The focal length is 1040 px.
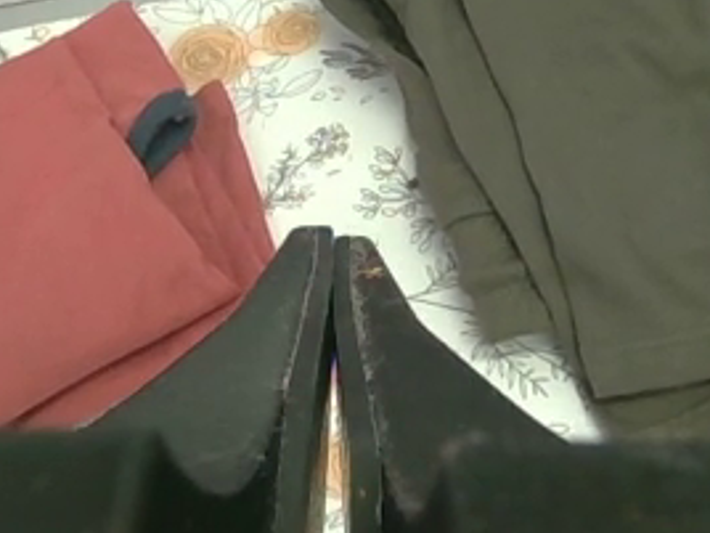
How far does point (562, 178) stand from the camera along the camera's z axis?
0.386 metres

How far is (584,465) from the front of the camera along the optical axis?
3.5 cm

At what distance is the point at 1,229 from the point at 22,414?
7.5 cm

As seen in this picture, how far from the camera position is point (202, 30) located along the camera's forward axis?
1.598 feet

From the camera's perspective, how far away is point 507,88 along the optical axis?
15.83 inches

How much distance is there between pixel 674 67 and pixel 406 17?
10.9cm

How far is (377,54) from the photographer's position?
0.466 m

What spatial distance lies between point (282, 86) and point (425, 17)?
0.272ft

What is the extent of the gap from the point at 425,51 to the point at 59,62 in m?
0.173

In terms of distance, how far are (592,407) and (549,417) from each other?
0.314 metres

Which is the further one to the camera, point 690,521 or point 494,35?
point 494,35

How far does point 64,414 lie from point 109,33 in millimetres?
176

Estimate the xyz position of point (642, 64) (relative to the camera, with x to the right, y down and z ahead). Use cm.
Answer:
(11.4, -8.0, 40.7)

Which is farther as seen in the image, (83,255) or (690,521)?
(83,255)

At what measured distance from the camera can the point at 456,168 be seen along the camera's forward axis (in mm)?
401

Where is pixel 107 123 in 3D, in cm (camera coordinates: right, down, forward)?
(-10.5, -6.1, 43.6)

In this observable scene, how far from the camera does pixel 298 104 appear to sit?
46.1 cm

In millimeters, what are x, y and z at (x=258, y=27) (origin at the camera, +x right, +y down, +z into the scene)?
(-46, -113, 483)

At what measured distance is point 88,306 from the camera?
0.399 m

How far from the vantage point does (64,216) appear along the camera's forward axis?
42.0 cm
